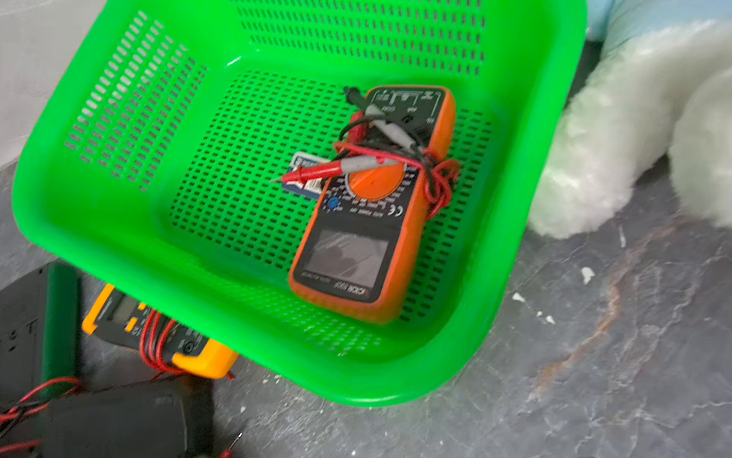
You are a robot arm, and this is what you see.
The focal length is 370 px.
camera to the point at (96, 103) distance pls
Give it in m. The point at (96, 103) sits about 0.332 meters away.
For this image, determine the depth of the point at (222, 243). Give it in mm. Roughly 343 millimeters.
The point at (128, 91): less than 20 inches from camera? Yes
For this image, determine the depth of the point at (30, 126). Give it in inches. The depth is 20.0 inches.
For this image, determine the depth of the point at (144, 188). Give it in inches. I'd estimate 14.5 inches.
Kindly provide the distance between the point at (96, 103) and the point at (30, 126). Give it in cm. Just about 26.2 centimeters.
